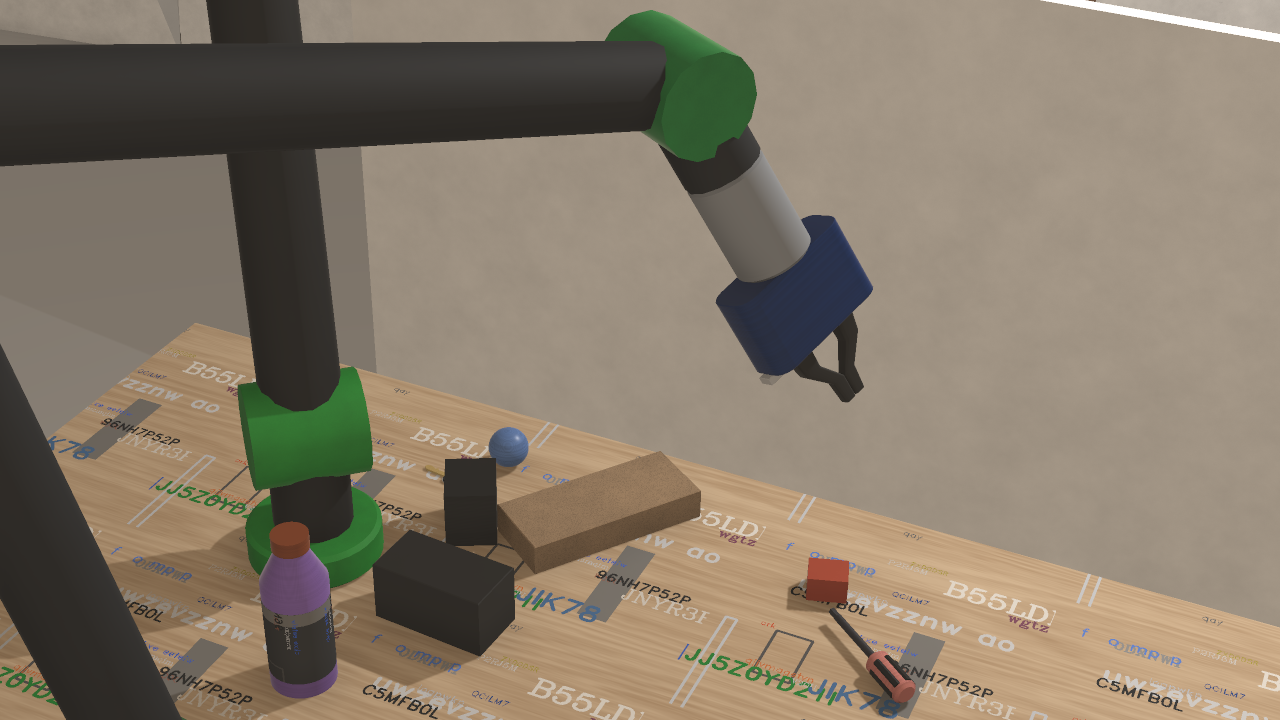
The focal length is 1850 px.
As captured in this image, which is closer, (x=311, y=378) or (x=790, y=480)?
(x=311, y=378)

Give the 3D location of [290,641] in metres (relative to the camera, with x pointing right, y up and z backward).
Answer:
(-0.273, -0.220, -1.447)

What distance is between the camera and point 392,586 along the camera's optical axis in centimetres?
153.5

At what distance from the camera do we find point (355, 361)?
3555 mm

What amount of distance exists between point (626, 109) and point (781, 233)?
0.521 feet

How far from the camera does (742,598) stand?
1.593m

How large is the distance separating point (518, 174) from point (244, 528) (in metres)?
0.628

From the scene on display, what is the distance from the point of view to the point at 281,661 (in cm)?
146.1

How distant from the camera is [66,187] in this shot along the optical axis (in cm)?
413.3

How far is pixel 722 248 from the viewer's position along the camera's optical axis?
1299 mm

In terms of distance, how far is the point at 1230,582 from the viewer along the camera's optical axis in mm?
1992

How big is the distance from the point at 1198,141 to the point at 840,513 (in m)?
0.498

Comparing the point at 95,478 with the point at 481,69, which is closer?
the point at 481,69

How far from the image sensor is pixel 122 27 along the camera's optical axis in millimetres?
4751

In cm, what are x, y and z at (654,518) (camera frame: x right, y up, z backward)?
(1.3, -14.2, -165.8)

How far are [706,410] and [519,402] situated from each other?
257 millimetres
